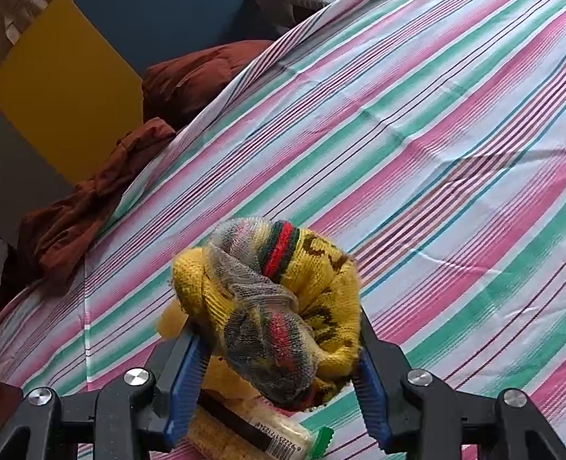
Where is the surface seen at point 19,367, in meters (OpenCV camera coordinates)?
(-0.396, 0.211, 0.365)

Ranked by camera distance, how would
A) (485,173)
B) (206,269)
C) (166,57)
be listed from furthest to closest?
(166,57) > (485,173) > (206,269)

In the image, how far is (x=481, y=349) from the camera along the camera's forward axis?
0.482 ft

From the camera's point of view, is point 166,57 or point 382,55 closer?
point 382,55

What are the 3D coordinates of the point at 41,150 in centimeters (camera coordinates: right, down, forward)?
(-70.1, -23.0, 78.2)

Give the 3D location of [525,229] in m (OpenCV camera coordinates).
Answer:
(0.144, 0.000, 0.164)

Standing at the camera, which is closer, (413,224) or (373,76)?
(413,224)

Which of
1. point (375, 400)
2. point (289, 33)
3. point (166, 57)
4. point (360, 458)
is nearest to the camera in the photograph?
point (375, 400)

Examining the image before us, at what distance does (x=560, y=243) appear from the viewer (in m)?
0.147

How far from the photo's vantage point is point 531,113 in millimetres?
195

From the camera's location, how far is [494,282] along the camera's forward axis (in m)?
0.161

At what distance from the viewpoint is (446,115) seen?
9.22 inches

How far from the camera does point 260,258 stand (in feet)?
0.329

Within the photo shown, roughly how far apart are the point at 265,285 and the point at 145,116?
2.109ft

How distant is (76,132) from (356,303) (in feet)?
3.162

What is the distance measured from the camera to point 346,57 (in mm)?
334

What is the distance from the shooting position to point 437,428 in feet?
0.190

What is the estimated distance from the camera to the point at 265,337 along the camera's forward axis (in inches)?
3.47

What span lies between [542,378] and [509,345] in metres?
0.028

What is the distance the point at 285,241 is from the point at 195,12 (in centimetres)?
87.4

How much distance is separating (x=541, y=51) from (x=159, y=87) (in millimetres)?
600

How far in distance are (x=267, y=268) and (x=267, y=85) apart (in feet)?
1.099
